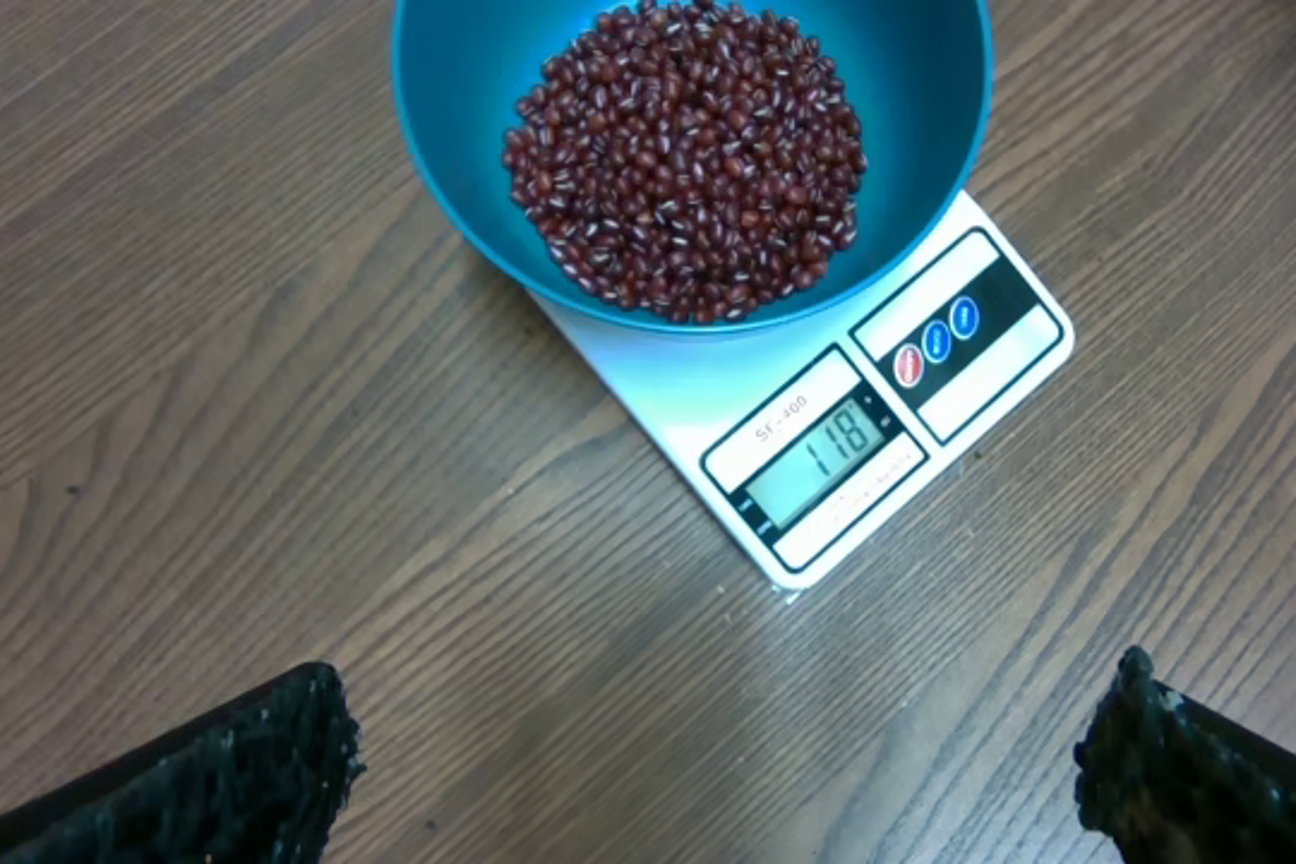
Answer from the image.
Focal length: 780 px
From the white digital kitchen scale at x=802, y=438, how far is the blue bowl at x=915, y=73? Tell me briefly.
It comes to 13 cm.
